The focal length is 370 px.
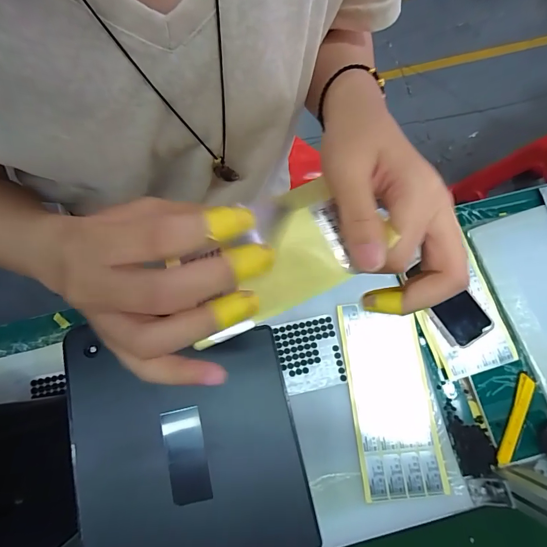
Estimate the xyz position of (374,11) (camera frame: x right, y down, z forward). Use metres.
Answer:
(0.076, -0.198, 0.277)

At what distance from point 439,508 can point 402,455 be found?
89 mm

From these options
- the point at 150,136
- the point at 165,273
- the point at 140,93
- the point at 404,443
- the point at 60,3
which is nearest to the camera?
the point at 165,273

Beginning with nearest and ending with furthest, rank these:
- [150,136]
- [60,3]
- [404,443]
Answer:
[60,3]
[150,136]
[404,443]

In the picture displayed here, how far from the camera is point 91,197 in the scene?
1.054 feet

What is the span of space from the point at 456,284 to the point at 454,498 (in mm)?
512

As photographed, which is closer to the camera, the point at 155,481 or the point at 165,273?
the point at 165,273

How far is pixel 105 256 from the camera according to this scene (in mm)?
156

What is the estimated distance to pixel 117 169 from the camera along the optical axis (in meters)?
0.254

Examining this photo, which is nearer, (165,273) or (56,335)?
(165,273)

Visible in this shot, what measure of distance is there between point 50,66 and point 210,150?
0.115 meters

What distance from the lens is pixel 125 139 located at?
23.8 cm

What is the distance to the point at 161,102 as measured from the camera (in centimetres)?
22.8

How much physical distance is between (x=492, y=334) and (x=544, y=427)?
0.477 ft

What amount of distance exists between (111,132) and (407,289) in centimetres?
20.0

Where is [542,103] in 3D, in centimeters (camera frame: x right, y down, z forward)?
(118.0, -75.3, 166.5)

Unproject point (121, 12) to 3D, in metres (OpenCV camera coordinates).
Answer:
(-0.078, -0.134, 0.182)

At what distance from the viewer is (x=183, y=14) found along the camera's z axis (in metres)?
0.192

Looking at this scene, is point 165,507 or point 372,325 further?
point 372,325

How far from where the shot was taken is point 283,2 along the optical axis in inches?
8.33

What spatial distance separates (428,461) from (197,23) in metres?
0.606

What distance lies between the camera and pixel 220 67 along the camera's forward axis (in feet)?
0.721

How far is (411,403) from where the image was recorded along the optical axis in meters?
0.582
